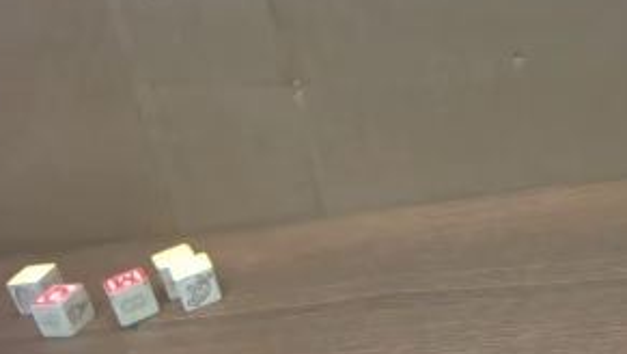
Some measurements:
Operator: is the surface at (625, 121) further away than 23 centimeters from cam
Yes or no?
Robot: Yes.
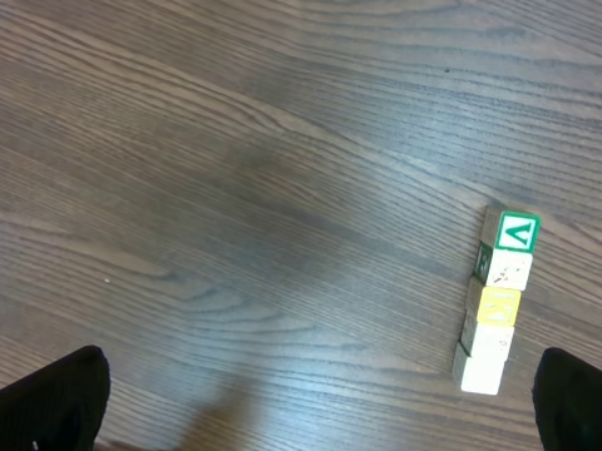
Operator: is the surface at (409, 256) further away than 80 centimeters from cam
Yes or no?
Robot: No.
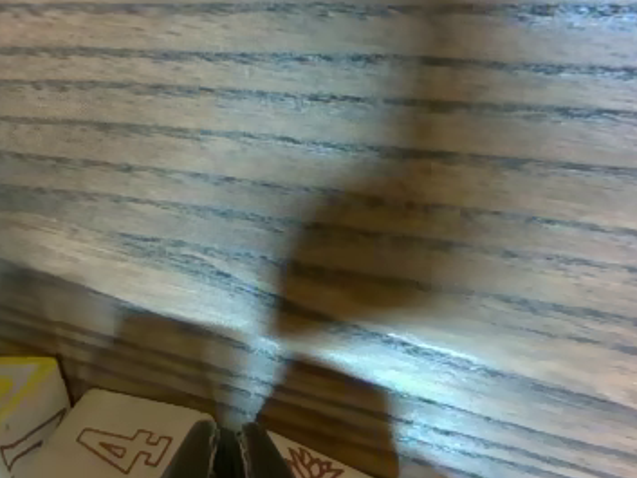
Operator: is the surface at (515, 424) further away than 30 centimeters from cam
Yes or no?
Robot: No.
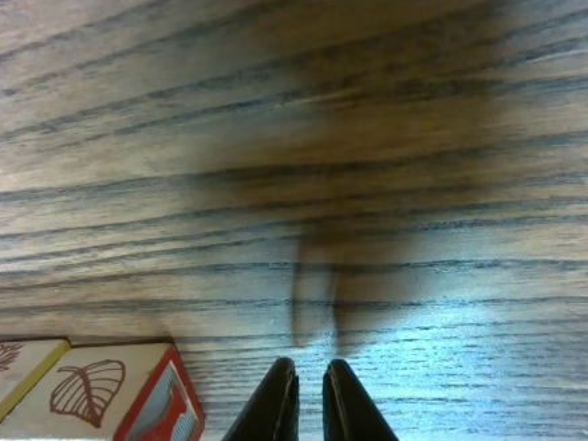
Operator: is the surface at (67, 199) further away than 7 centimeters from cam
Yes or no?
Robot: Yes.
